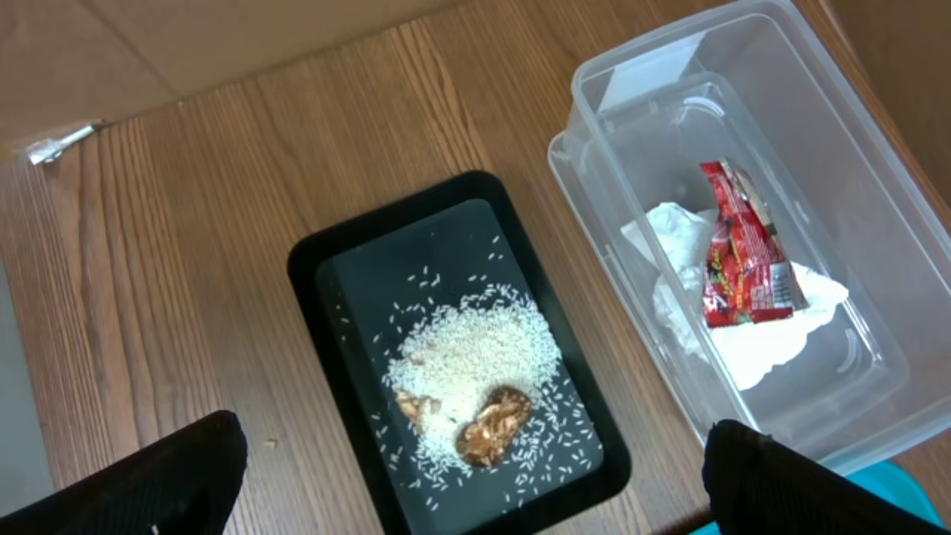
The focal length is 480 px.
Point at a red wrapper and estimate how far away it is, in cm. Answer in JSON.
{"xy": [751, 287], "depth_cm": 35.6}
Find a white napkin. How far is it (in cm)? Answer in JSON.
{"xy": [758, 347], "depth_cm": 38.5}
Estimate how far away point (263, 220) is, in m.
0.43
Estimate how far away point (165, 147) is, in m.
0.44
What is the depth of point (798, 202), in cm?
42.9
